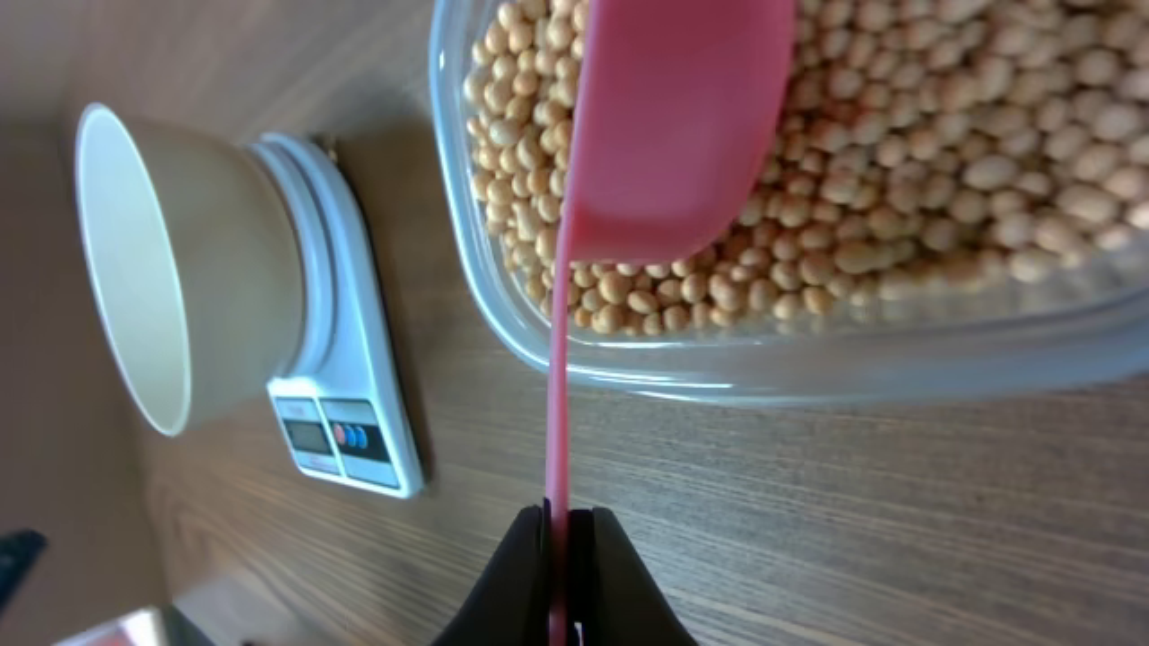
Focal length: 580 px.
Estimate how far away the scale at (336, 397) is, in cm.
34.5
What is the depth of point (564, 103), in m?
0.136
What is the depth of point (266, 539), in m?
0.553
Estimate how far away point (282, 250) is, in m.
0.289
